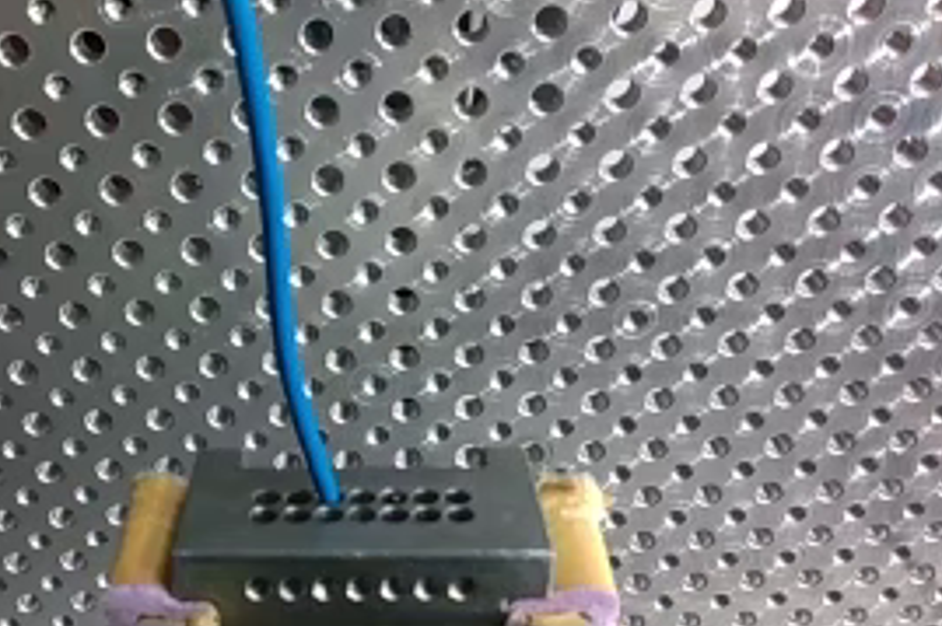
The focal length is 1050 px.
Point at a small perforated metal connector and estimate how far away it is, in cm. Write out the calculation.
Position in the image: (355, 540)
Edge pixels: (173, 538), (548, 543)
Size in pixels = √((548 − 173)² + (543 − 538)²) = 375 px
Actual size ≈ 4.1 cm
Depth = focal length × actual size / size in pixels = 1050 × 4.1 / 375 = 11.5 cm
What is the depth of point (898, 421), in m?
0.336
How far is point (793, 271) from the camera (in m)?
0.307
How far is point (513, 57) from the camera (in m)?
0.279
